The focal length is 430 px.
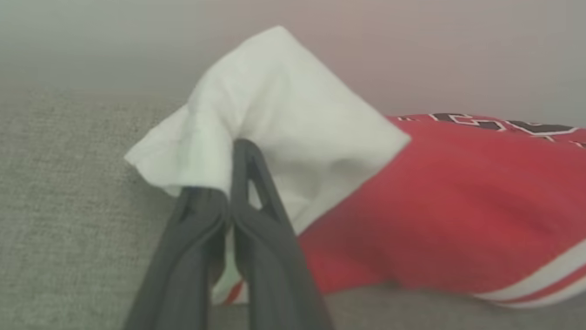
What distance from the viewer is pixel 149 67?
359mm

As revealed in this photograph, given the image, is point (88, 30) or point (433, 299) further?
point (88, 30)

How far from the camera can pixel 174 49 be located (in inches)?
13.71

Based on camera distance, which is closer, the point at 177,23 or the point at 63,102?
the point at 63,102

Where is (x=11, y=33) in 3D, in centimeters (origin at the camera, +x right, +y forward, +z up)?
(-23.2, 31.9, 10.7)

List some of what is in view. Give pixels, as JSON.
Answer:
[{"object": "garment", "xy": [476, 216]}]

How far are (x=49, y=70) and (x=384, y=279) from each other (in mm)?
325

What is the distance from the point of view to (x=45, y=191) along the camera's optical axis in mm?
156

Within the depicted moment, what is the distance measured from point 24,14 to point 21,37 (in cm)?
2.1

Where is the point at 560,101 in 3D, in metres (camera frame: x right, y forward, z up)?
(0.264, 0.439, 0.064)

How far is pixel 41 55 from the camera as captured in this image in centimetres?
33.5

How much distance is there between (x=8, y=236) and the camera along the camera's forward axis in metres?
0.139

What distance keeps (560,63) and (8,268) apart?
0.454 metres

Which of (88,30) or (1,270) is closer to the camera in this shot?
(1,270)

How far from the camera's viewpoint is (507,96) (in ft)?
1.396

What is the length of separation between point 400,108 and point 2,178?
34.7 cm

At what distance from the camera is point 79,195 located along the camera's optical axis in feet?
0.527

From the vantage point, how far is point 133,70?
359mm
